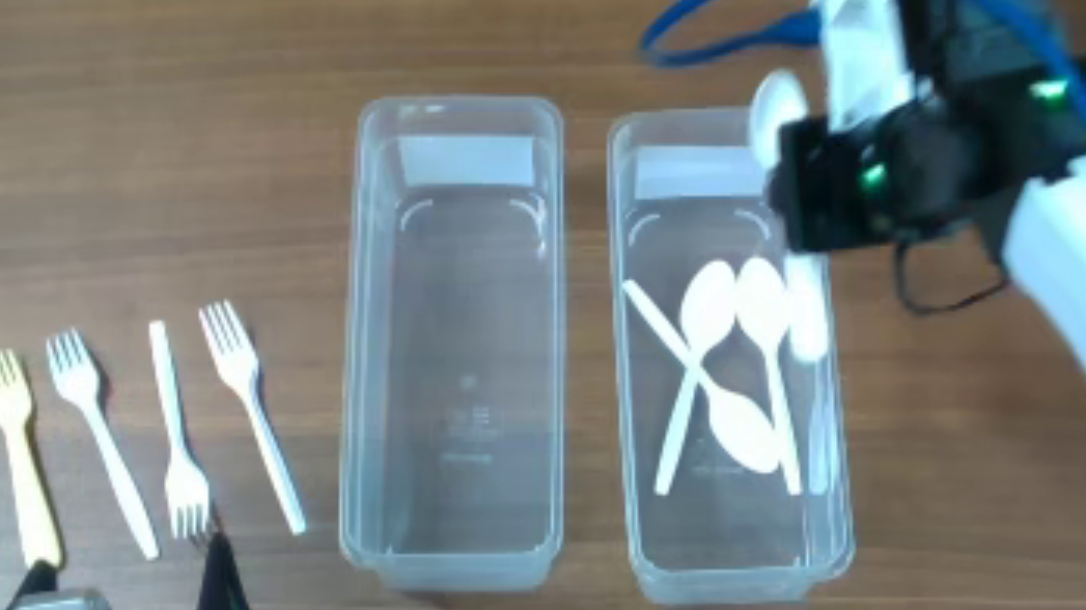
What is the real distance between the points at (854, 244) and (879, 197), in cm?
4.0
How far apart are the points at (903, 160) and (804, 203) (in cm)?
6.3
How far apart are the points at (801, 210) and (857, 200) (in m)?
0.028
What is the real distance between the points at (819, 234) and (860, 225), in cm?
2.3
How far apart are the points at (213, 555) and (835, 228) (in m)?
0.358
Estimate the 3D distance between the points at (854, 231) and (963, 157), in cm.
16.1
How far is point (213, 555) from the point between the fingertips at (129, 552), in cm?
5.6
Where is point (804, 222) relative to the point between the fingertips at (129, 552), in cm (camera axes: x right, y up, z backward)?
35.1, 16.6, 4.3
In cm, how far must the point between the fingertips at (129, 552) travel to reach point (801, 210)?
39.2
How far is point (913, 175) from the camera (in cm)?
65.5
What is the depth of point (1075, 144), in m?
0.537
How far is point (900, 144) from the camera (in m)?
0.675
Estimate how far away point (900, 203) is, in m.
0.678
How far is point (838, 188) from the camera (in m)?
0.713
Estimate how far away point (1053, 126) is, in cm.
54.2
